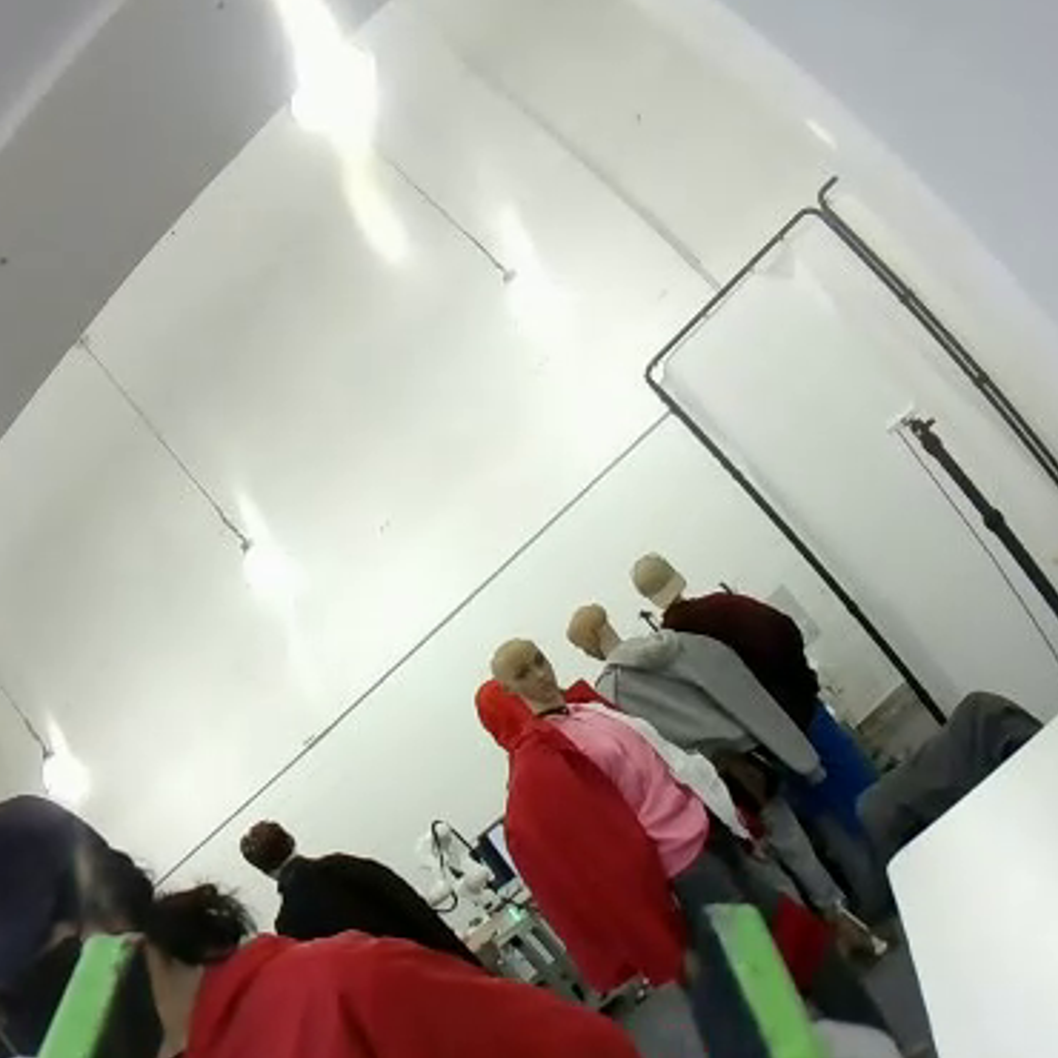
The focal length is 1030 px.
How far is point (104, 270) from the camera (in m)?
1.721
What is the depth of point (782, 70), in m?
1.278
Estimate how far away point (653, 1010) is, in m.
4.454
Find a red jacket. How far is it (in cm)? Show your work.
Position in the image: (584, 853)
Endpoints: (516, 868), (628, 804)
Apparent size = √((628 − 516)² + (868 − 804)²) = 129 px
Real size ≈ 31.7 cm
Distance from the camera = focal length × real size ÷ apparent size = 1030 × 31.7 ÷ 129 = 253.1 cm
